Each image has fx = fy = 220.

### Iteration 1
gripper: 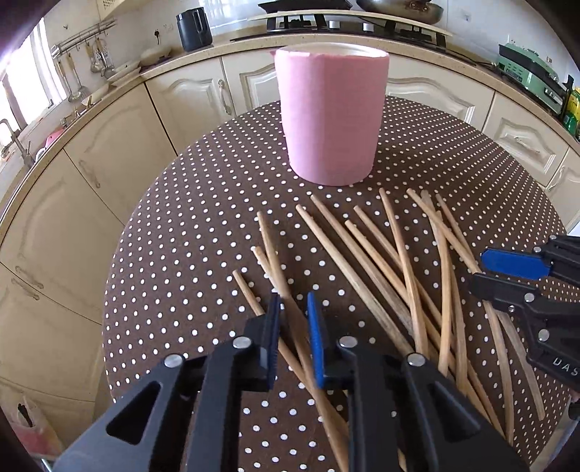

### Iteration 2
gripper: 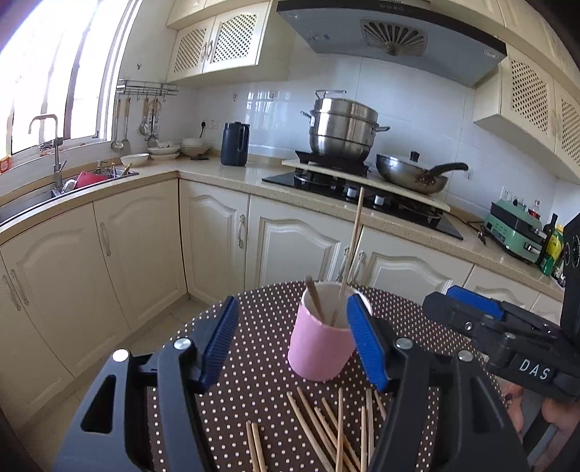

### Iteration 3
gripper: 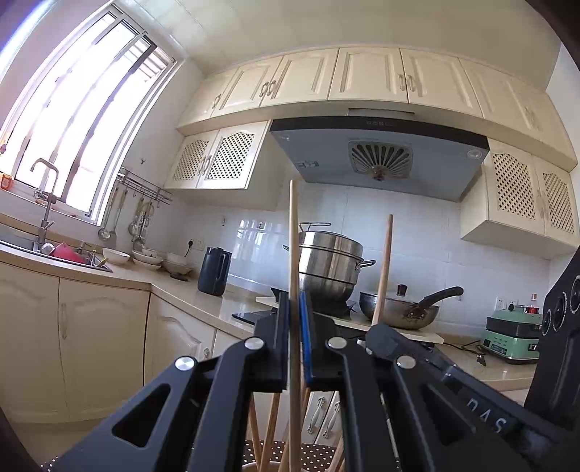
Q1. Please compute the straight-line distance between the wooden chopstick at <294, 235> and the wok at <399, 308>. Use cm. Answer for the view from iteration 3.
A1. The direct distance between the wooden chopstick at <294, 235> and the wok at <399, 308> works out to 61.0 cm.

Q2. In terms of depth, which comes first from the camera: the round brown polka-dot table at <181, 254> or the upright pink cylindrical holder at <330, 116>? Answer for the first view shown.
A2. In the depth comparison of the round brown polka-dot table at <181, 254> and the upright pink cylindrical holder at <330, 116>, the closer one is the upright pink cylindrical holder.

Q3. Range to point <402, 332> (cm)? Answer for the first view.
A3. The estimated depth of point <402, 332> from the camera is 11.8 cm.

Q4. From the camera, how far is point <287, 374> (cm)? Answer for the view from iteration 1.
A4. Point <287, 374> is at a depth of 11.3 cm.

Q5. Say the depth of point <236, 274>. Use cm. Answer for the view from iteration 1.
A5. From the look of it, point <236, 274> is 14.8 cm from the camera.

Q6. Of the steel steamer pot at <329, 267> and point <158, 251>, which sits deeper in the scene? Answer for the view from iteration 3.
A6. Out of the steel steamer pot at <329, 267> and point <158, 251>, the one further from the camera is point <158, 251>.

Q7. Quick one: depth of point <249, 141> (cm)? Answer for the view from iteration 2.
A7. Point <249, 141> has a depth from the camera of 135.4 cm.

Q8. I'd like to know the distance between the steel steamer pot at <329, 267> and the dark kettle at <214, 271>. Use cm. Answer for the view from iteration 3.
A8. In the real scene, the steel steamer pot at <329, 267> and the dark kettle at <214, 271> are separated by 56.9 cm, point to point.

